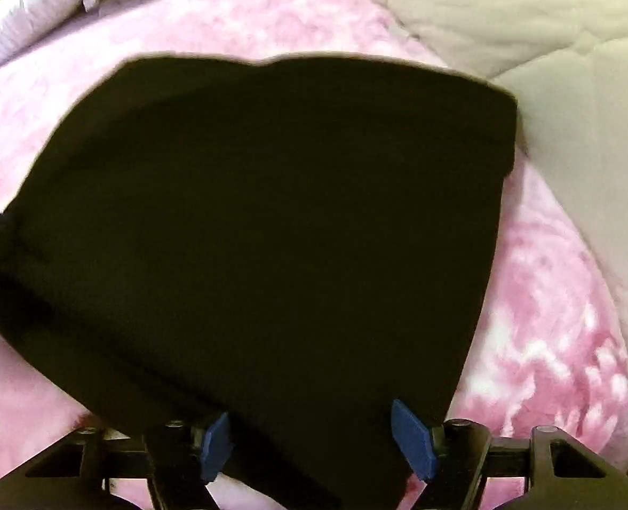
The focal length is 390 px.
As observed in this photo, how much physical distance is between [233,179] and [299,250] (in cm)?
5.4

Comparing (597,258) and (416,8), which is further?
(416,8)

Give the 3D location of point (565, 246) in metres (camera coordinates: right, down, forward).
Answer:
(0.156, -0.010, 0.211)

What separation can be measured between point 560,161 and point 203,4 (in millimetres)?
555

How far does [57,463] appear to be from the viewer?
6.3cm

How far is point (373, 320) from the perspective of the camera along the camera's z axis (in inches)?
6.30

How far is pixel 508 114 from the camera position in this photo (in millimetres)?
238

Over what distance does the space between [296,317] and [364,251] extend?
42 millimetres

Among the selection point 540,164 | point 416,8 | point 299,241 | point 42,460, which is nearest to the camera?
point 42,460

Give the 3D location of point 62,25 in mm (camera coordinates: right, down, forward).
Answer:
(-488, -481, 576)

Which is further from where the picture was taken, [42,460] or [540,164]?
[540,164]

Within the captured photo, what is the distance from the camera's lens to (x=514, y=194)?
0.237 metres

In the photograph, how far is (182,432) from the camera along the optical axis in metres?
0.085

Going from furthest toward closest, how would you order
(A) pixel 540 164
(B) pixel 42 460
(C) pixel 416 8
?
1. (C) pixel 416 8
2. (A) pixel 540 164
3. (B) pixel 42 460

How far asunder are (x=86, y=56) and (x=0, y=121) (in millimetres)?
165

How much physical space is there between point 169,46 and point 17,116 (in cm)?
24.6

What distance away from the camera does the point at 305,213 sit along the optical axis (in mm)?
185

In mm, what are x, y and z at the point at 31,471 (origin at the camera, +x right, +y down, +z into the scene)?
(-57, 41, 55)

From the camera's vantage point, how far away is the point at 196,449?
3.04 inches

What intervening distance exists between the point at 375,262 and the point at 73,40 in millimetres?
696

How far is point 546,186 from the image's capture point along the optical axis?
24.4cm

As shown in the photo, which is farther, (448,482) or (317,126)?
(317,126)

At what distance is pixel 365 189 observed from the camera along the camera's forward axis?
0.191 meters
